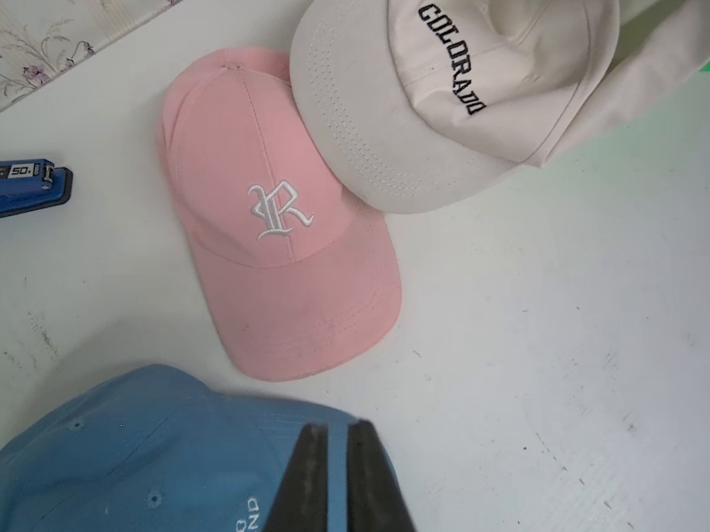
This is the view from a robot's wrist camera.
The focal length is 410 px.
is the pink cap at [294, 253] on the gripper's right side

No

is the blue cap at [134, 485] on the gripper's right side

No

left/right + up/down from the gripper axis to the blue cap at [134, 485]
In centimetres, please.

Left 10 cm, down 13 cm

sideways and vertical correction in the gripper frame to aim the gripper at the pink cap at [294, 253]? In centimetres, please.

Left 3 cm, down 8 cm

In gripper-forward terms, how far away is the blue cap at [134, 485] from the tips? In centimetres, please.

7 cm

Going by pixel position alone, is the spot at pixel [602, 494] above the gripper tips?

No

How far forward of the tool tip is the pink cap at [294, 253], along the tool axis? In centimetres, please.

20 cm

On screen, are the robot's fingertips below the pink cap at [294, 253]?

Yes

